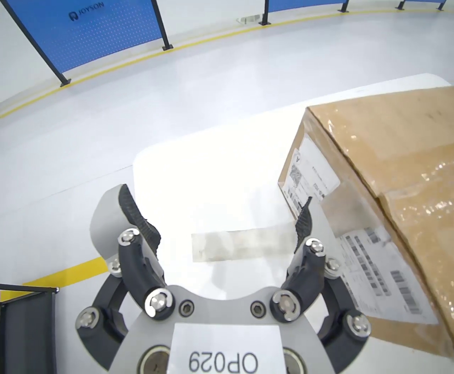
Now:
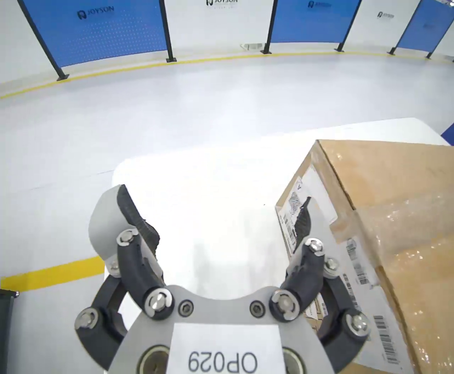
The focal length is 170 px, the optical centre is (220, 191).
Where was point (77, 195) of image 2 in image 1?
[99, 194]
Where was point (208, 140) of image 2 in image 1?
[215, 124]
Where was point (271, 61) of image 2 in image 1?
[271, 32]
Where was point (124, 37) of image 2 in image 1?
[117, 31]
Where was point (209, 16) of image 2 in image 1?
out of view
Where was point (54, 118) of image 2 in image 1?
[64, 124]
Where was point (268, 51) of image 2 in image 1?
[267, 22]
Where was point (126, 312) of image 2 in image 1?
hidden
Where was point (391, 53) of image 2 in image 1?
[399, 8]
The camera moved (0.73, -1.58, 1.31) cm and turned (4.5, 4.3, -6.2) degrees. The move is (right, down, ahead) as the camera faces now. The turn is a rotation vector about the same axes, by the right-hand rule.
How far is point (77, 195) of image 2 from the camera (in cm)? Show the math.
Match in image 1: (99, 194)
Lens distortion: too large to triangulate
Estimated depth ≈ 105.1 cm
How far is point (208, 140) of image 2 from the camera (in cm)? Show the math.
Match in image 1: (215, 124)
Lens distortion: small
Corrected for the turn = (215, 124) rotated by (-4.5, -4.3, 6.2) degrees = (209, 138)
Disparity in y = 138 − 140 = -2 px, too small to triangulate
Estimated depth ≈ 136.9 cm
